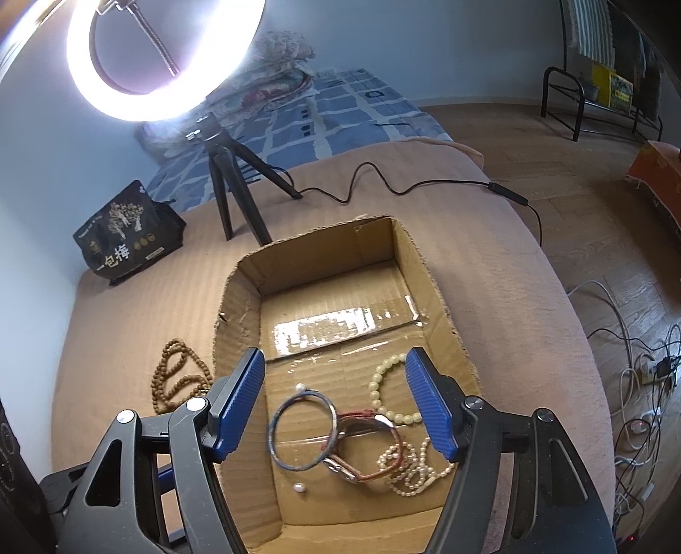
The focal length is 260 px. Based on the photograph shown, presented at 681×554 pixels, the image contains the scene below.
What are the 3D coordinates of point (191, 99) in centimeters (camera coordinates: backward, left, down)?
(-18.8, 14.6, -18.8)

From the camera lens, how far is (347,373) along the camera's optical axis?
21.8 cm

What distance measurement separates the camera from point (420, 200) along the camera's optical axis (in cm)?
32.4

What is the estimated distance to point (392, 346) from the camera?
0.221 meters

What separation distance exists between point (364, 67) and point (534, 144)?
0.973 metres

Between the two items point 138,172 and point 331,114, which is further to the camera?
point 138,172

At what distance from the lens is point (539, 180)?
0.719m

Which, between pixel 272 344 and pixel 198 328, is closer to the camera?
pixel 272 344

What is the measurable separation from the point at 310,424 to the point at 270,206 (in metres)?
0.330

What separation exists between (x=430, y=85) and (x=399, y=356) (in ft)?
5.335

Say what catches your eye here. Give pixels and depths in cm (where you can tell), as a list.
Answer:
- cream bead bracelet (390,394)
- pearl string (415,469)
- ring light (166,56)
- open cardboard box (238,307): 24.2 cm
- red-strap watch (366,448): 17.6 cm
- metal bangle (303,431)

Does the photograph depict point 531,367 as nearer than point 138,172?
Yes

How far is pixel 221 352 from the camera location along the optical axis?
0.200 meters

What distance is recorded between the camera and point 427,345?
211mm

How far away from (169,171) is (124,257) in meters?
0.594

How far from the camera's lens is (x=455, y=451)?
60mm

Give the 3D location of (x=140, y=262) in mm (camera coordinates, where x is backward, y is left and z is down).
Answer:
(-403, 376, -40)

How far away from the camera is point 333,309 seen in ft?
0.838
